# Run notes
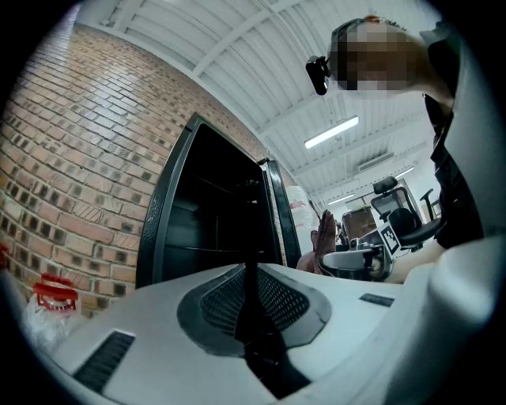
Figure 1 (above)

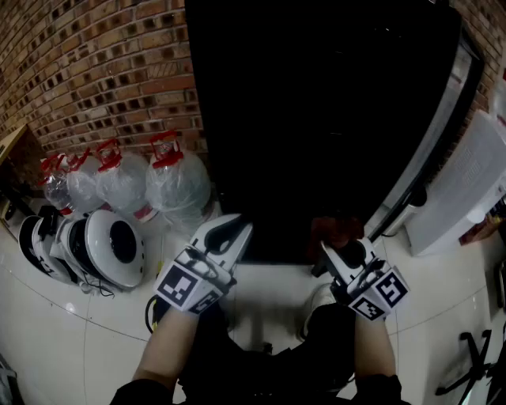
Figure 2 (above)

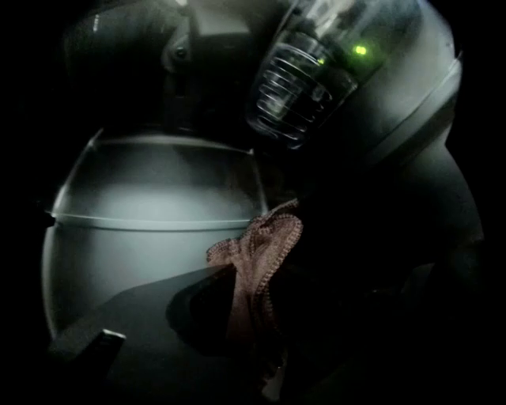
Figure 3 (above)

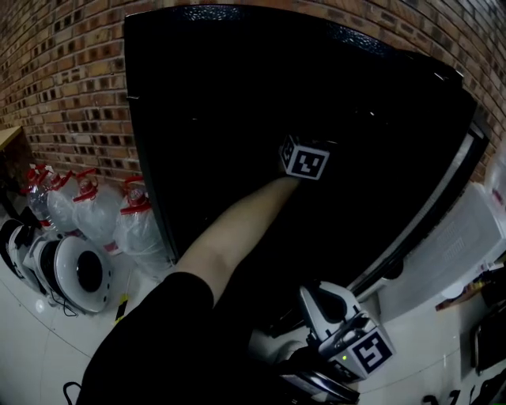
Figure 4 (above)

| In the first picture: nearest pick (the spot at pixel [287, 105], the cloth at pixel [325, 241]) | the cloth at pixel [325, 241] |
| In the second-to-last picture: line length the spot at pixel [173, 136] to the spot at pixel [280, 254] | 0.21 metres |
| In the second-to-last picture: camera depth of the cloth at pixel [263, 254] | 0.09 metres |
